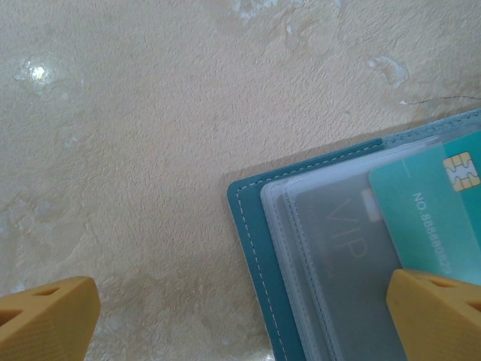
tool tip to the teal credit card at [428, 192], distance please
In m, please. 0.067 m
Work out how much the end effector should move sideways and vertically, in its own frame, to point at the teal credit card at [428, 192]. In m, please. 0.060 m right / 0.028 m up
